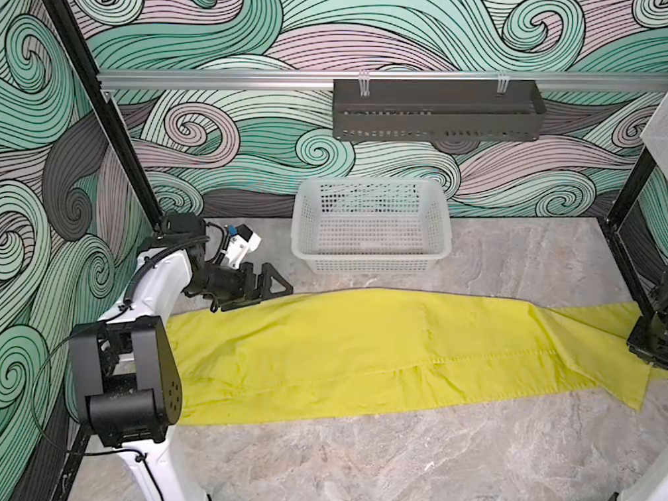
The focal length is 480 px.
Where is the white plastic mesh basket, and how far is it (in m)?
(344, 226), 1.214 m
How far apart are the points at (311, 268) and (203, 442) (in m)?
0.417
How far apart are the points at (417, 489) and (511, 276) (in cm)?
52.7
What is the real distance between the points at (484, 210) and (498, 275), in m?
0.212
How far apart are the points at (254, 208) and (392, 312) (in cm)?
47.6
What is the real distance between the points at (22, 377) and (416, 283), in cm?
76.6
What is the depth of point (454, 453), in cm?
86.3
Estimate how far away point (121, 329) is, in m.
0.531
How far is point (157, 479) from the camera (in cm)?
57.1
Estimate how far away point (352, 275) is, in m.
1.116
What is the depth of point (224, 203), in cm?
124.8
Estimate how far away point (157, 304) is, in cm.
57.1
